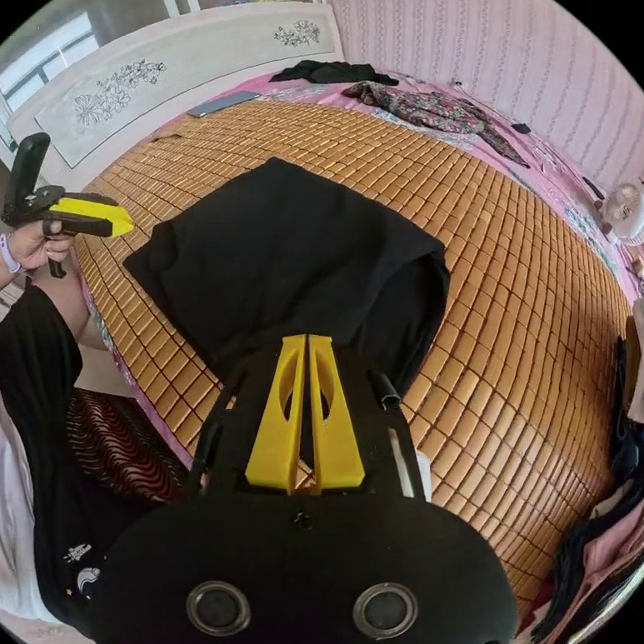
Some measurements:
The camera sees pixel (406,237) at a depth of 31 cm.
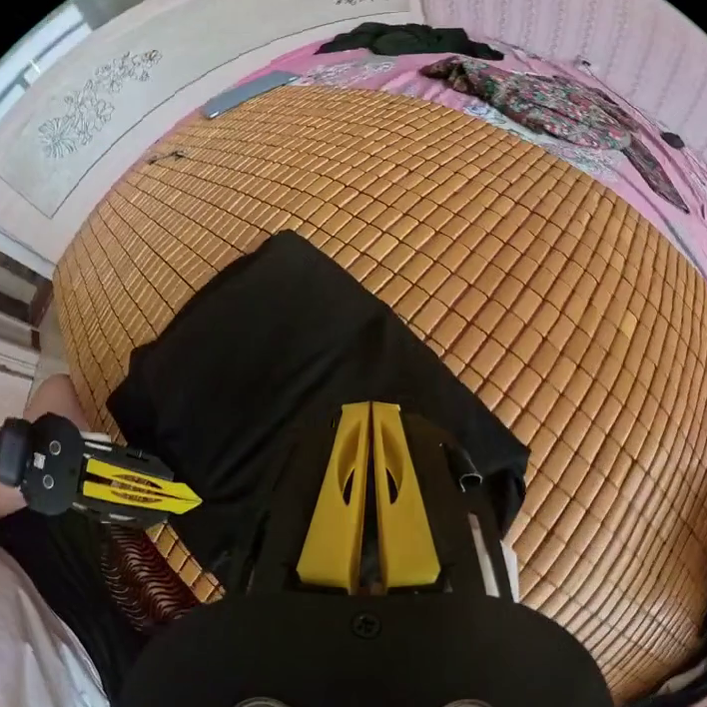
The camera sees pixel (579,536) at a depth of 18 cm.
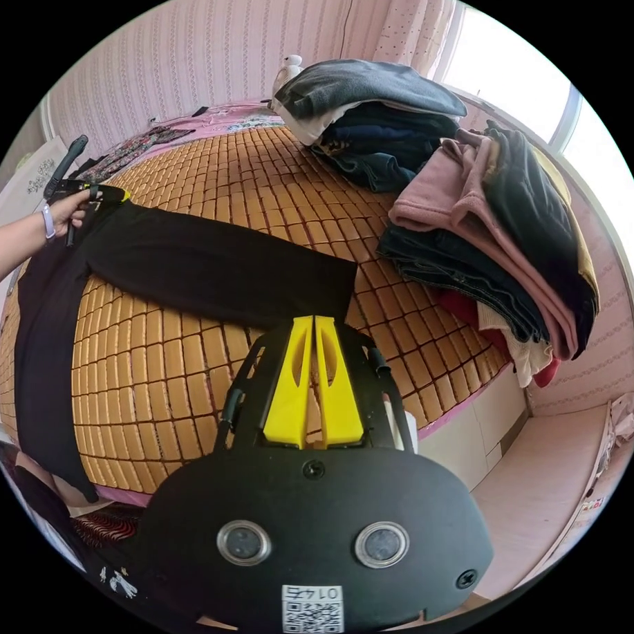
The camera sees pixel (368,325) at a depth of 20 cm.
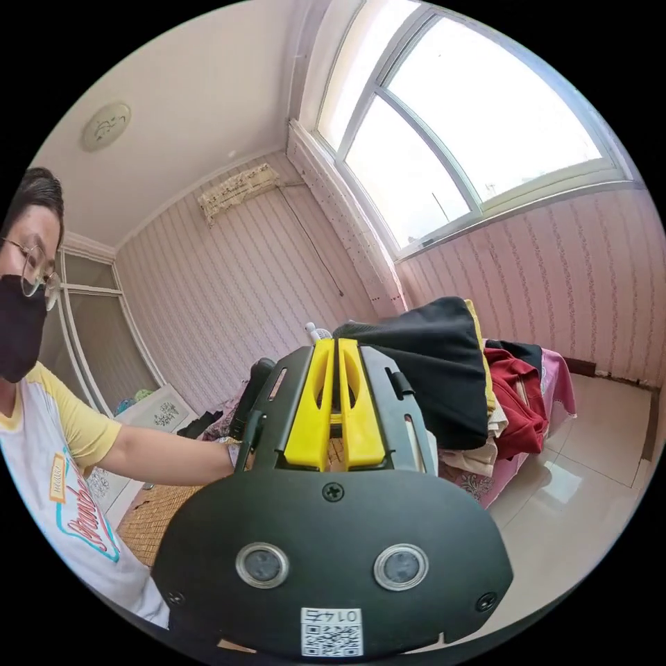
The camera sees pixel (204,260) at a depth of 177 cm.
